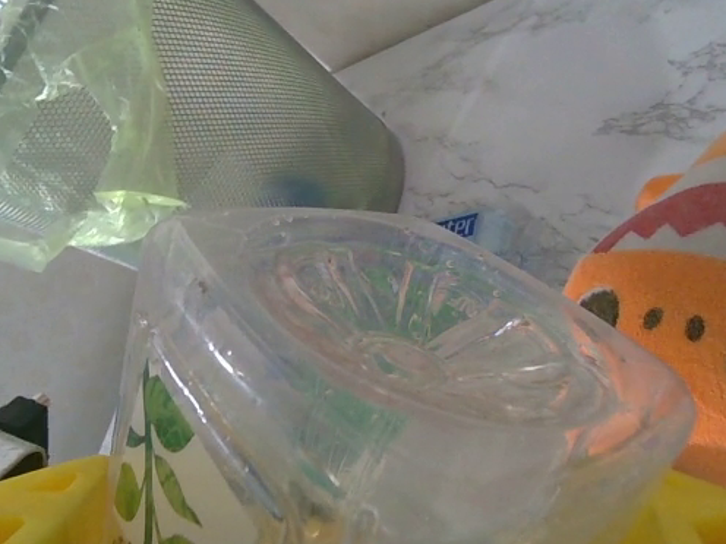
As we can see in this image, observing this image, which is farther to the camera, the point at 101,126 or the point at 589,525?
the point at 101,126

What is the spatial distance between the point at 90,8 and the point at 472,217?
8.94 inches

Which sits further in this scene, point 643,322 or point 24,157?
point 24,157

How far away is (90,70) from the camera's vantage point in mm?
286

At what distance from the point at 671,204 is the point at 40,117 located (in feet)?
0.966

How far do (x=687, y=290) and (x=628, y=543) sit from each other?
5.64 inches

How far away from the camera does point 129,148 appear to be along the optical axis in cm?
31.3

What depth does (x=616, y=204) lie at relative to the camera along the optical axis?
0.332 metres

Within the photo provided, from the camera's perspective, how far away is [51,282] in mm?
701

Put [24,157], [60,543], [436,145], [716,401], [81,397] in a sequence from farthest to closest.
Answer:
1. [81,397]
2. [436,145]
3. [24,157]
4. [716,401]
5. [60,543]

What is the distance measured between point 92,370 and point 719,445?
2.368 ft

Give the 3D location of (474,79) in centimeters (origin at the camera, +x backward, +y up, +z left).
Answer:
(-47.0, 15.7, -9.1)

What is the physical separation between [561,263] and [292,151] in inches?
7.46

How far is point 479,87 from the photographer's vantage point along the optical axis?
0.461m

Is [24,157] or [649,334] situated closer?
[649,334]

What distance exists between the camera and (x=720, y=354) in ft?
0.590

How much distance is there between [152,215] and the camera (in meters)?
0.342

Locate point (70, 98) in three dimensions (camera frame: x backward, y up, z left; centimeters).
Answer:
(-28.9, 9.0, 15.1)

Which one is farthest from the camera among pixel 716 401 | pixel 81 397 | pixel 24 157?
pixel 81 397

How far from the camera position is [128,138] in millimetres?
311

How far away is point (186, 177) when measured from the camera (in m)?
0.345

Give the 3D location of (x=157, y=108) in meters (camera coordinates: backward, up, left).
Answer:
(-0.316, 0.091, 0.115)

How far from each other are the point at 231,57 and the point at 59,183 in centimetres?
13.0
